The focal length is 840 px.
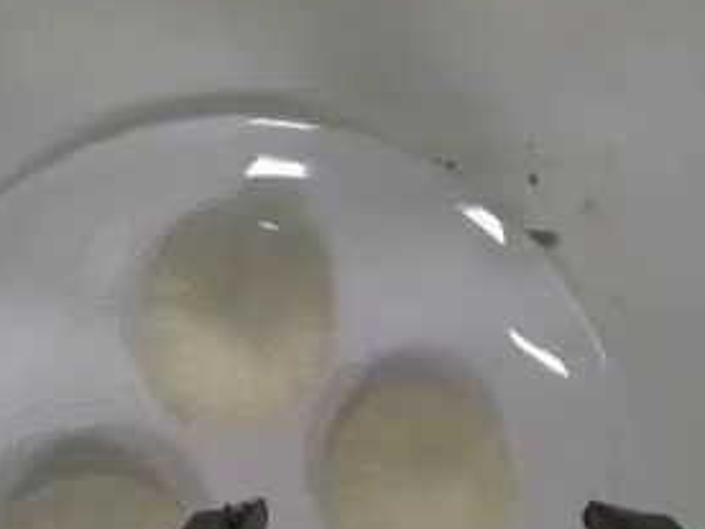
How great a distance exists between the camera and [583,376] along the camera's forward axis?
1.230ft

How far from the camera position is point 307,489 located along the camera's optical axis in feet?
1.116

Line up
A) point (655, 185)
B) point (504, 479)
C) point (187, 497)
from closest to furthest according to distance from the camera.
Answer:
1. point (187, 497)
2. point (504, 479)
3. point (655, 185)

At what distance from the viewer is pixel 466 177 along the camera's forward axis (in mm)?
404

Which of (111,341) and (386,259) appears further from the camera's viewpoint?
(386,259)

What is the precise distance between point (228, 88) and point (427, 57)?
0.330 feet

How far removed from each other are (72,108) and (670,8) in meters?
0.326

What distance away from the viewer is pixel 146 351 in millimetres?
333

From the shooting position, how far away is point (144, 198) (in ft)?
1.102

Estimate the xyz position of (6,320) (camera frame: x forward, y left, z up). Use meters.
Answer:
(0.312, 0.127, -0.021)

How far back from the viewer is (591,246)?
0.415 meters

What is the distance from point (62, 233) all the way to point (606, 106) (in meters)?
0.280

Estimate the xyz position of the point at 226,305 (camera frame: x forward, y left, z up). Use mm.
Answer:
(346, 51, -17)

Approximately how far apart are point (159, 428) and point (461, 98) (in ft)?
0.697

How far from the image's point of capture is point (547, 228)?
410 millimetres

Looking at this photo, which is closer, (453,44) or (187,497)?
(187,497)

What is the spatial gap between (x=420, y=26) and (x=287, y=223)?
132 millimetres

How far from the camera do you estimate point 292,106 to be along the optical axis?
0.387m

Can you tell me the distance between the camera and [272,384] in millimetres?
346

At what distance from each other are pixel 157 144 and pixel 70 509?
143mm

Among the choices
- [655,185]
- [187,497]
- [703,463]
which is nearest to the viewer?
[187,497]

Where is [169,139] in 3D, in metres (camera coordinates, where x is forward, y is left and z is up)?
(0.336, 0.071, 0.049)

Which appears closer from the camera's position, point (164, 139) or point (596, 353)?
point (164, 139)
